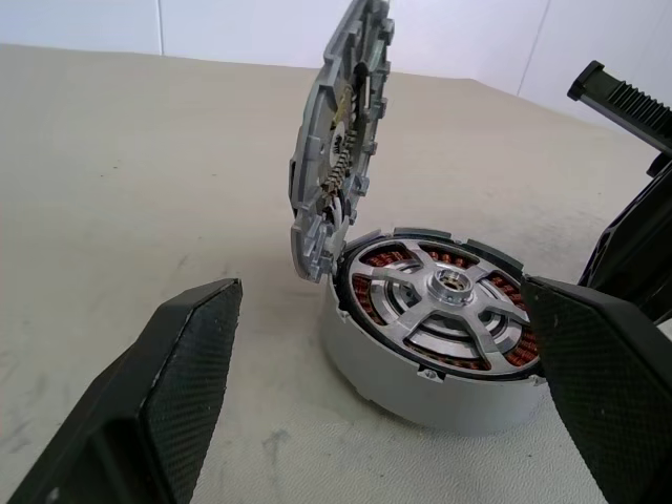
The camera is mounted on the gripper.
### which one closer to camera, the surface at (326, 428) or the surface at (402, 266)?
surface at (326, 428)

### What's the camera's distance to the surface at (492, 448)? Use cm. A rough figure will do. Just the number.
14

### Give an estimate of the distance between the surface at (375, 353) and the surface at (326, 428). Use cm. A rough figure will do. Just the number.
3

### From where this photo was taken, how far away is the surface at (465, 236)? Use cm. A rough figure will do. Just the number.
27

